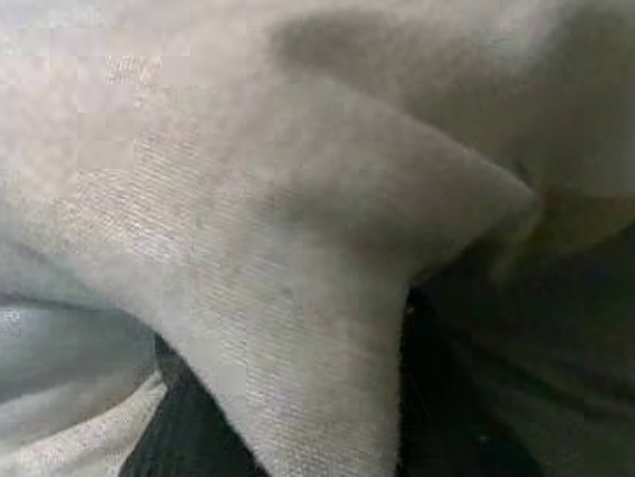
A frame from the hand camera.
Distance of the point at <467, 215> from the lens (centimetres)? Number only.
6.4
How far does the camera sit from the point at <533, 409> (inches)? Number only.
3.6
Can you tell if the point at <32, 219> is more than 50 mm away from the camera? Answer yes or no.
yes
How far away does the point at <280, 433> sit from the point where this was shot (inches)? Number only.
2.3
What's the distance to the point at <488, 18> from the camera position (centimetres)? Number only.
6.7
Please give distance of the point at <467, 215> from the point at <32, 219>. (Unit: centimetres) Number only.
3.9
